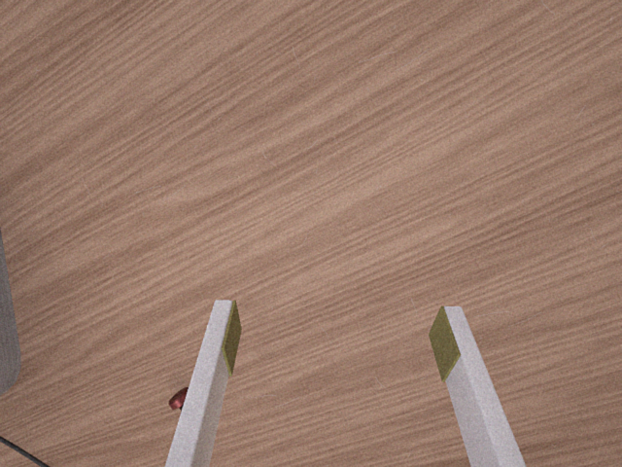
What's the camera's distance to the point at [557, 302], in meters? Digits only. 0.181
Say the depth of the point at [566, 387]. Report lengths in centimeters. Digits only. 19.0
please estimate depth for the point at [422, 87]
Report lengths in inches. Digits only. 6.7
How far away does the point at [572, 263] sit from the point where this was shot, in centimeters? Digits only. 17.6
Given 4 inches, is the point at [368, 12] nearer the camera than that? no
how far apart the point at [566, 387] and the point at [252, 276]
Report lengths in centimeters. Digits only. 19.6
